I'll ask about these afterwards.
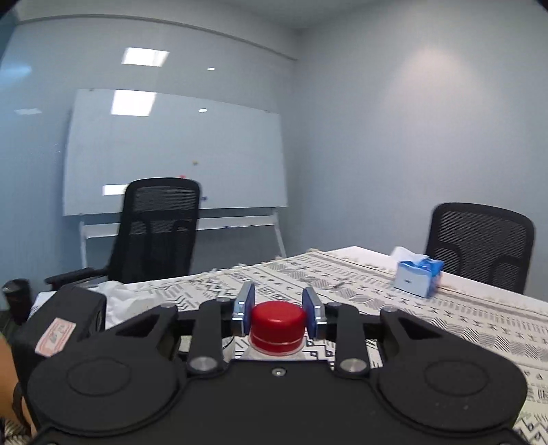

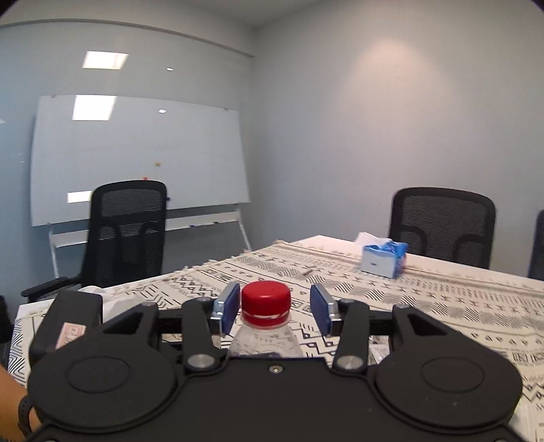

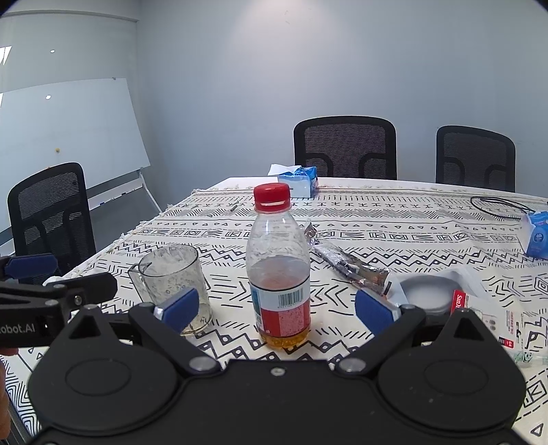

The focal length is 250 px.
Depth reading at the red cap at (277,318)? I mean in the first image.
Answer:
roughly 0.4 feet
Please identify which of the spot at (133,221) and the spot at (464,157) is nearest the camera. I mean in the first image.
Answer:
the spot at (133,221)
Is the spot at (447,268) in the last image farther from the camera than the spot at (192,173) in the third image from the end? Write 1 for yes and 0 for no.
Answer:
0
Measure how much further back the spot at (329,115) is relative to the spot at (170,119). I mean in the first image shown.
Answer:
roughly 1.4 feet
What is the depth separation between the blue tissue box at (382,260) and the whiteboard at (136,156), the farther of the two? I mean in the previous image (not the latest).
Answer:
roughly 3.0 feet
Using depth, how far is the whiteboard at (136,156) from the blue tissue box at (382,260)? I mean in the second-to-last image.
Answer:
roughly 5.5 feet
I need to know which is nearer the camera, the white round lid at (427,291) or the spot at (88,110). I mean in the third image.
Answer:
the white round lid at (427,291)
